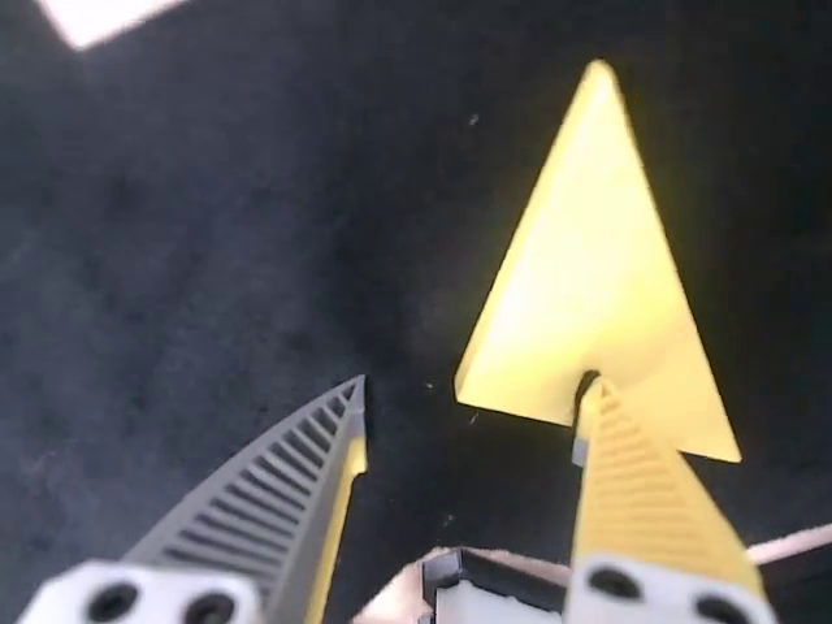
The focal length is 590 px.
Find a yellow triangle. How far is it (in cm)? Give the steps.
Position in the image: (588, 295)
Edge pixels: (477, 323), (671, 259)
Apparent size = sqrt((671 - 477)^2 + (323 - 259)^2) = 204 px
Physical size: about 3.9 cm
Depth = focal length * physical size / apparent size = 590 * 3.9 / 204 = 11.3 cm
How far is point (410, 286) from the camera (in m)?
0.12
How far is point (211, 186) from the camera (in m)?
0.11
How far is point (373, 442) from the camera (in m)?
0.14
